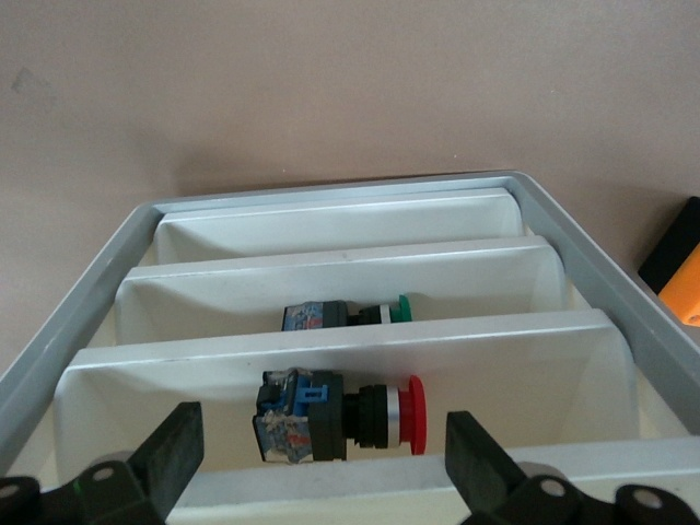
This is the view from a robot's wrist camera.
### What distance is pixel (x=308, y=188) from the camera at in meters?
0.306

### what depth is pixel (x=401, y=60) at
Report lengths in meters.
0.268

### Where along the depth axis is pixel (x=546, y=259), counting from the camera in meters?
0.244

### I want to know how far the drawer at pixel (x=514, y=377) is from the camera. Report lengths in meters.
0.203

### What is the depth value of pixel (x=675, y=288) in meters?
0.324

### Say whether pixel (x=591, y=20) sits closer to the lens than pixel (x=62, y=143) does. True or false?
true

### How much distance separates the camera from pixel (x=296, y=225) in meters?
0.304

